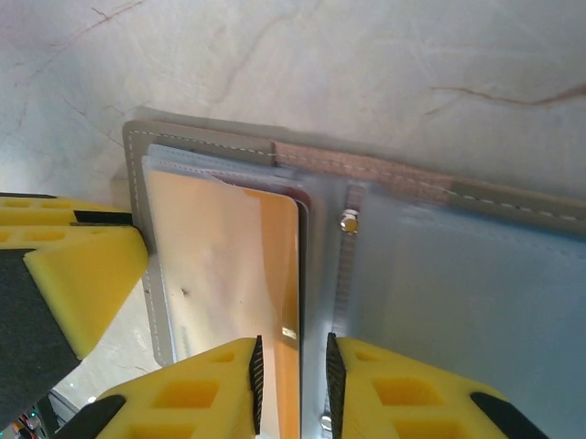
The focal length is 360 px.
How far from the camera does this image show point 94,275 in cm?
10.6

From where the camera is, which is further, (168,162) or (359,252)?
(168,162)

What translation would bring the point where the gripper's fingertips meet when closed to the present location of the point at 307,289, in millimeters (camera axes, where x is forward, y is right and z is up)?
(9, 4, 16)

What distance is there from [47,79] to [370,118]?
13.5 centimetres

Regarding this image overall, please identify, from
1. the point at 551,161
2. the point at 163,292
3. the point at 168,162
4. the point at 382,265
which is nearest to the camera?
the point at 551,161

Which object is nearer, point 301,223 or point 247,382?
point 247,382

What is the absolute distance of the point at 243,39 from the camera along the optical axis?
0.294 ft

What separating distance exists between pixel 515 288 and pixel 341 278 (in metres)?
0.04

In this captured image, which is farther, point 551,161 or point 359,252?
point 359,252

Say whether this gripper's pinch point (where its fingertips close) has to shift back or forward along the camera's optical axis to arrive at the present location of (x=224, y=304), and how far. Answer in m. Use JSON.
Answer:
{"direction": "forward", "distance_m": 0.024}

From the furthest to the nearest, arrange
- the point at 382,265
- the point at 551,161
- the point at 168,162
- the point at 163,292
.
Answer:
the point at 163,292
the point at 168,162
the point at 382,265
the point at 551,161

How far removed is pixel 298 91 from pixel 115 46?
69mm

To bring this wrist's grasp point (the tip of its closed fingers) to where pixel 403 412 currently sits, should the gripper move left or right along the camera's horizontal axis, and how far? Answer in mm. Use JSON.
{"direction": "right", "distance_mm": 17}

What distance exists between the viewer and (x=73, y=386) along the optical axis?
0.26 meters

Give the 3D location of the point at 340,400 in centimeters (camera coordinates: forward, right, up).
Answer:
(7.5, 1.1, -3.8)

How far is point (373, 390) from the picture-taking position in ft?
0.21

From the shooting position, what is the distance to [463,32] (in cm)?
6.5

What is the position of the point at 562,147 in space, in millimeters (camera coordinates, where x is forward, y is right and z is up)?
(63, 49, 13)

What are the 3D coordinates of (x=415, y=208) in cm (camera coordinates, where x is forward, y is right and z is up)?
(7.9, 2.8, 0.3)

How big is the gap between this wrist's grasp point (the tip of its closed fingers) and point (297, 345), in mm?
13

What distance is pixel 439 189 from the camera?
0.08 metres

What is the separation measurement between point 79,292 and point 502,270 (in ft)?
0.35

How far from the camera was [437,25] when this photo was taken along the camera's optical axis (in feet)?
0.22

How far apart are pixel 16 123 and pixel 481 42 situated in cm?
19.5

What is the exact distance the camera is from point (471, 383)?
0.214 feet

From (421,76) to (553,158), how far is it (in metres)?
0.03

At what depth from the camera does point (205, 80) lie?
0.10 metres
